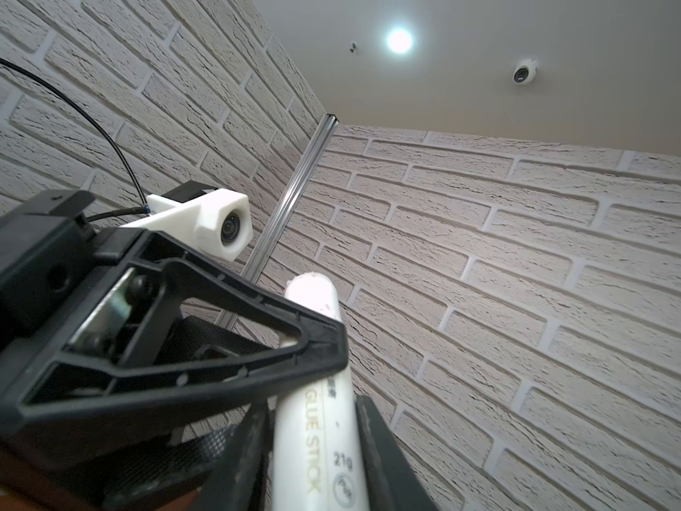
Of the spot at (52, 27) and the spot at (264, 213), the camera is farther from the spot at (264, 213).
Out of the spot at (209, 117) and the spot at (306, 373), closest to the camera is the spot at (306, 373).
In this photo, of the spot at (513, 158) and the spot at (447, 50), the more distant one is the spot at (513, 158).
